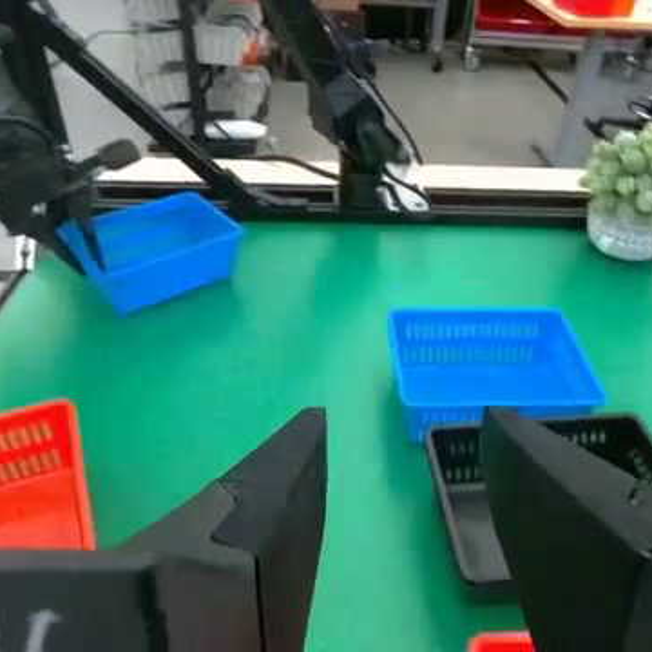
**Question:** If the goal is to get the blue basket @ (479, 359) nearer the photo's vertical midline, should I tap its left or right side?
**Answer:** right

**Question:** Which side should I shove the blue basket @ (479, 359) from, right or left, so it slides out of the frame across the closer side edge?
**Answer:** left

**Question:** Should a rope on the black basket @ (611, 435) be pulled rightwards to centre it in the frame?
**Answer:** no

